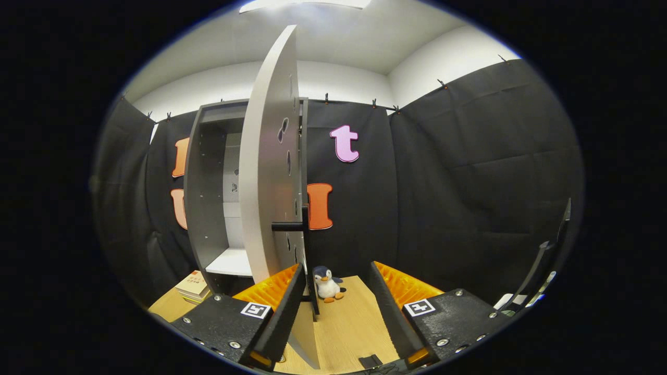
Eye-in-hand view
In terms of depth, which comes first from the camera: point column 394, row 162 or point column 417, row 259?
point column 417, row 259

How far off is point column 389, row 255 from whoever took this picture?
1.086 m

If you measured from the camera, would point column 421, row 212 or point column 462, row 121 be closer?
point column 462, row 121

